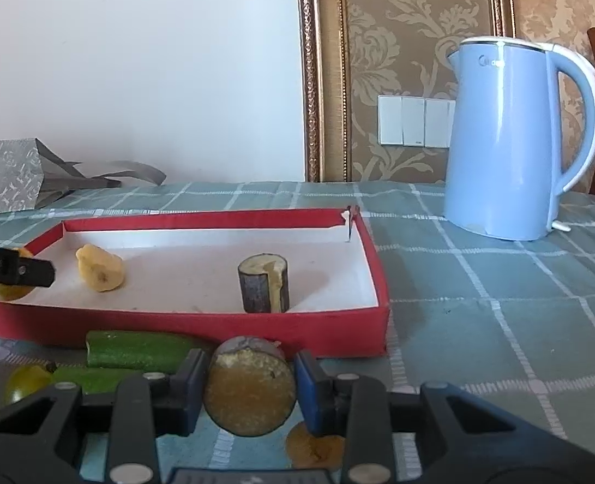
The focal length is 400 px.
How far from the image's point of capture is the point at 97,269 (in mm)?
303

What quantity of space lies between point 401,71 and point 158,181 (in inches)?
18.78

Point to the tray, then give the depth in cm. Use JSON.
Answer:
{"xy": [176, 321], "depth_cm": 22.2}

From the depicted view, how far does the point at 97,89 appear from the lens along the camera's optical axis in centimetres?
78.1

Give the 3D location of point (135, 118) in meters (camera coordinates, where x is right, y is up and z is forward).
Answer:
(-0.343, 0.271, 0.804)

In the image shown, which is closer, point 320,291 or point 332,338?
point 332,338

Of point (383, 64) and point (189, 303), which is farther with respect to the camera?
point (383, 64)

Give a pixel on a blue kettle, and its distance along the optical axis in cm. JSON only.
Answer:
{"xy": [514, 138], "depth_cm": 41.0}

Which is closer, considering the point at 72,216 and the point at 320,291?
the point at 320,291

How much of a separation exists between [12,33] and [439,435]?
1121 mm

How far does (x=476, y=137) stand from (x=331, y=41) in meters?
0.342

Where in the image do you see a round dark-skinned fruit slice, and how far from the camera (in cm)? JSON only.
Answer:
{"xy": [250, 394], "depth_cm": 11.5}

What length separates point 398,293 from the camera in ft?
1.044

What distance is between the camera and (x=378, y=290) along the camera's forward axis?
26.3 centimetres

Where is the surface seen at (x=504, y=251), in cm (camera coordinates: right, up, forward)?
(22.5, -0.8, 40.1)

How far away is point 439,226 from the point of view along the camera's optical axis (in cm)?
47.1

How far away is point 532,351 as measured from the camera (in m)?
0.238

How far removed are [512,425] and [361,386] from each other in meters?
0.037

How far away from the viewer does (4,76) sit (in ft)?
2.502

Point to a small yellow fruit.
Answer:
(29,383)

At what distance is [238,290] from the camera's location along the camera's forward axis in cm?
32.0
